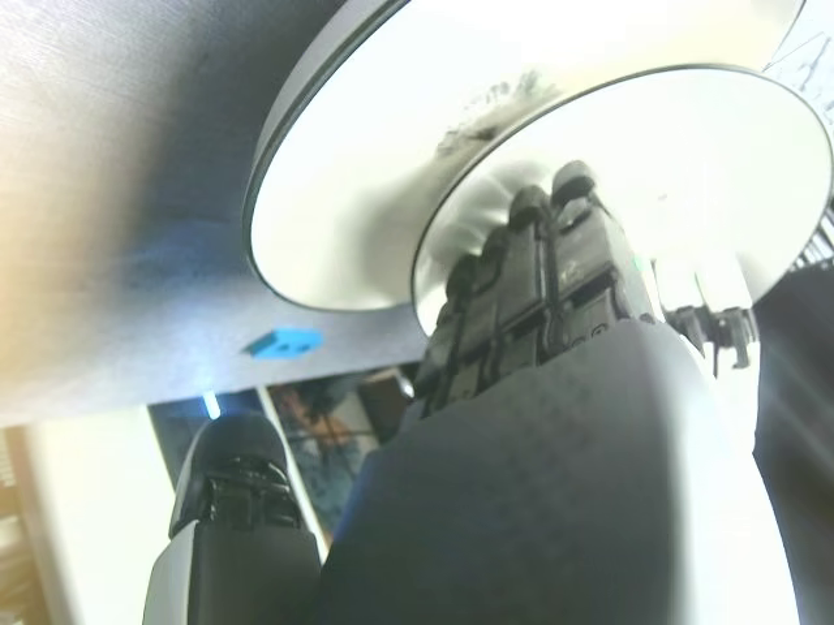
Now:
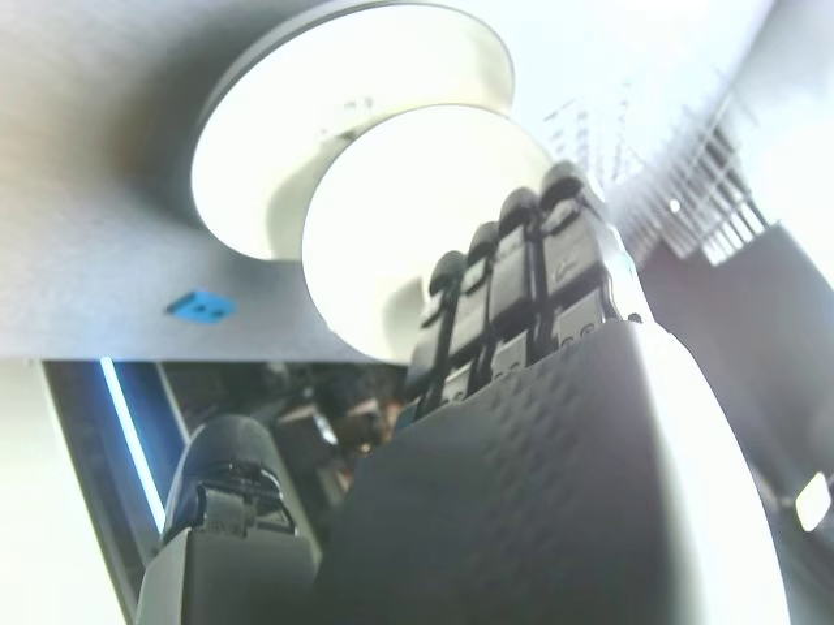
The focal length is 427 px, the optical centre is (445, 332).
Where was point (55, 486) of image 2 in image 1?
[149, 496]
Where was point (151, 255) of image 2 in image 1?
[216, 307]
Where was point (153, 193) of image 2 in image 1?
[204, 242]
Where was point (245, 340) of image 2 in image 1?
[334, 360]
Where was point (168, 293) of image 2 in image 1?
[243, 336]
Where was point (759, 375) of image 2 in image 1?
out of view
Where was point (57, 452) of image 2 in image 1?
[151, 459]
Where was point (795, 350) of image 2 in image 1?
out of view
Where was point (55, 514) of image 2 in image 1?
[150, 526]
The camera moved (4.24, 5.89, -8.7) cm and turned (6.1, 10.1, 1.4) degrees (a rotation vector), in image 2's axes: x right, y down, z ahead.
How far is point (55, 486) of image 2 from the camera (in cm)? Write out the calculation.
Same point in image 1: (149, 496)
Lens distortion: small
Corrected for the turn = (149, 496) rotated by (-6.1, -10.1, -1.4) degrees = (4, 593)
Disparity in y = 593 - 486 = 107 px
Pixels from centre = 593 - 332 = 261 px
Depth = (focal length * move down - pixels from centre * move ahead) / disparity = (427 * 5.89 - 261 * (-8.7)) / 107 = (2515.03 - (-2270.7)) / 107 = 4785.73 / 107 = 44.7 cm
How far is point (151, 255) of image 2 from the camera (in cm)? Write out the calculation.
Same point in image 1: (216, 307)
Lens distortion: small
Corrected for the turn = (216, 307) rotated by (-6.1, -10.1, -1.4) degrees = (108, 360)
Disparity in y = 360 - 255 = 105 px
Pixels from centre = 360 - 332 = 28 px
Depth = (focal length * move down - pixels from centre * move ahead) / disparity = (427 * 5.89 - 28 * (-8.7)) / 105 = (2515.03 - (-243.6)) / 105 = 2758.63 / 105 = 26.3 cm
